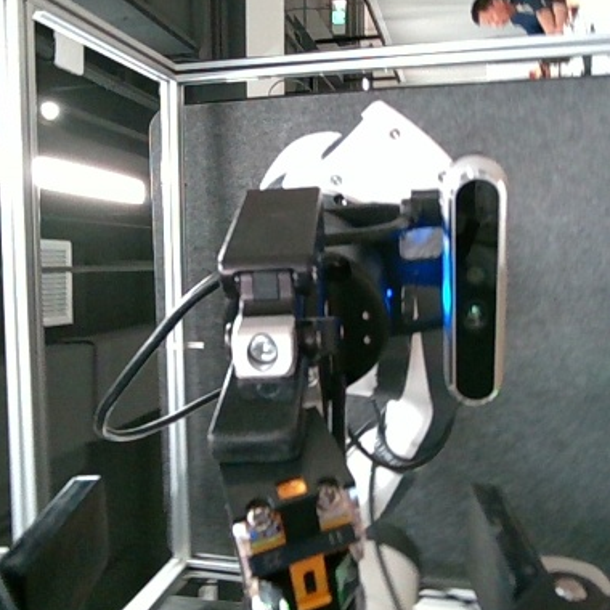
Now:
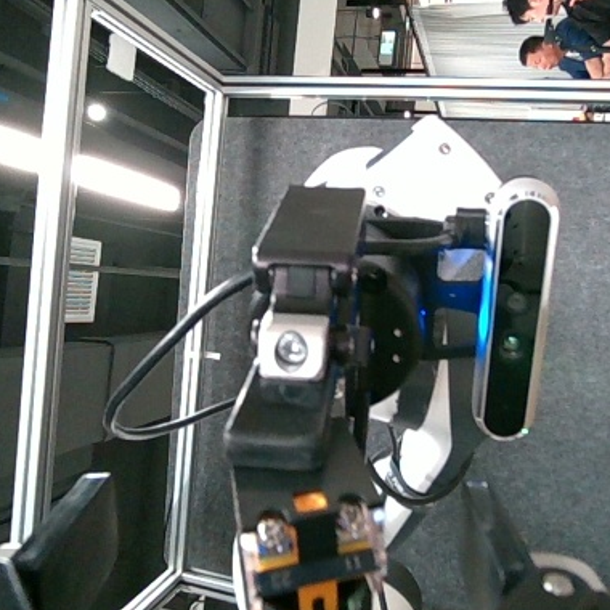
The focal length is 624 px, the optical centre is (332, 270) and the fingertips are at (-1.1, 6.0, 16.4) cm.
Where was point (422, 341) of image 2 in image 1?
[390, 321]
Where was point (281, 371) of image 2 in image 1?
[255, 371]
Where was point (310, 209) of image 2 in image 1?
[268, 213]
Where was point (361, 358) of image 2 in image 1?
[331, 347]
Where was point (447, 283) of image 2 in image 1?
[409, 261]
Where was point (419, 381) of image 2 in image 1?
[395, 353]
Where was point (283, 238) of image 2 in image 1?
[245, 245]
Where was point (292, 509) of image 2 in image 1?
[276, 497]
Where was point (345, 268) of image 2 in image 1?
[305, 269]
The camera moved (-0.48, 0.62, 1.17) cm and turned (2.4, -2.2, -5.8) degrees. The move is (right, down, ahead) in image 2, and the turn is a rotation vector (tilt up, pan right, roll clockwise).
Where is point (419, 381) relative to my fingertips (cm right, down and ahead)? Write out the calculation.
Match in image 1: (395, 353)
Lens distortion: small
With the camera's turn undone = (395, 353) rotated by (-2.4, 2.2, 5.8) degrees = (410, 387)
Disparity in x = 410 - 419 = -9 px, too small to triangulate
Depth by eye ≈ 37.0 cm
Right of the camera = (x - centre x) * depth / focal length = (419 - 332) * 37.0 / 624 = 5.2 cm
Down from the camera = (y - centre y) * depth / focal length = (381 - 270) * 37.0 / 624 = 6.6 cm
Offset = (right, down, depth) - fingertips = (5.2, 6.6, 37.0) - (-1.1, 6.0, 16.4) = (6.3, 0.6, 20.6) cm
Would the fingertips close on that exact spot? no
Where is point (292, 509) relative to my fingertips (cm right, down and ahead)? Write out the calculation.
Match in image 1: (276, 497)
Lens distortion: small
With the camera's turn undone = (276, 497) rotated by (-2.4, 2.2, 5.8) degrees = (275, 520)
Disparity in x = 275 - 292 = -17 px
Pixels from centre = 275 - 332 = -57 px
Depth = (focal length * move right - pixels from centre * move ahead) / disparity = (624 * (-0.48) - (-57) * 1.17) / (-17) = (-299.52 - (-66.69)) / (-17) = -232.83 / (-17) = 13.7 cm
Right of the camera = (x - centre x) * depth / focal length = (292 - 332) * 13.7 / 624 = -0.9 cm
Down from the camera = (y - centre y) * depth / focal length = (509 - 270) * 13.7 / 624 = 5.2 cm
Offset = (right, down, depth) - fingertips = (-0.9, 5.2, 13.7) - (-1.1, 6.0, 16.4) = (0.2, -0.8, -2.7) cm
Would the fingertips close on that exact spot? maybe
